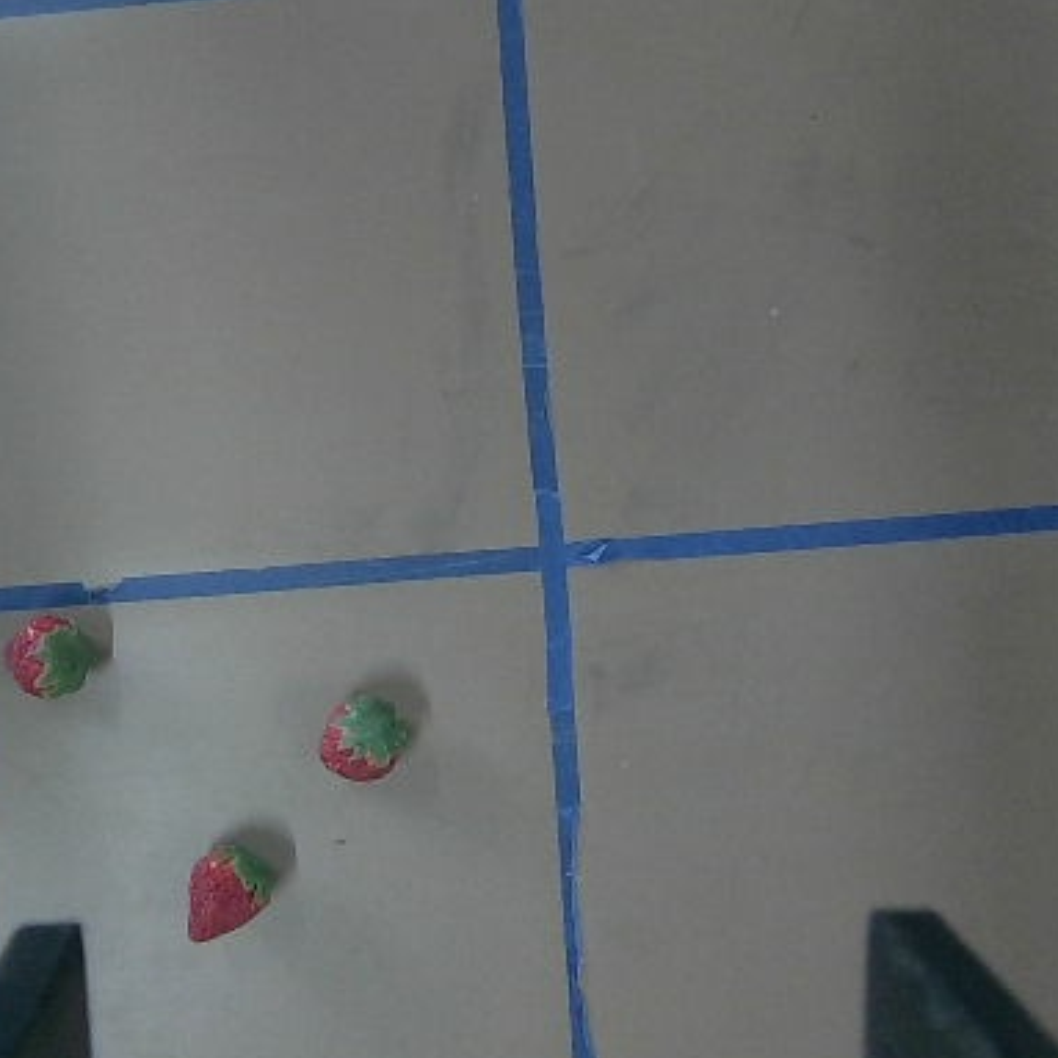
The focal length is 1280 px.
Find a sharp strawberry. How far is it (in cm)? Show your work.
Pixel: (51, 658)
Edges: (22, 629), (78, 686)
Apparent size = √((78 - 22)² + (686 - 629)²) = 80 px
Actual size ≈ 3.2 cm
Depth = focal length · actual size / apparent size = 1280 · 3.2 / 80 = 51.2 cm
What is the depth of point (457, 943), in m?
0.520
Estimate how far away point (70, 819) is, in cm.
52.4
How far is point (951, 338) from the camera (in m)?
0.503
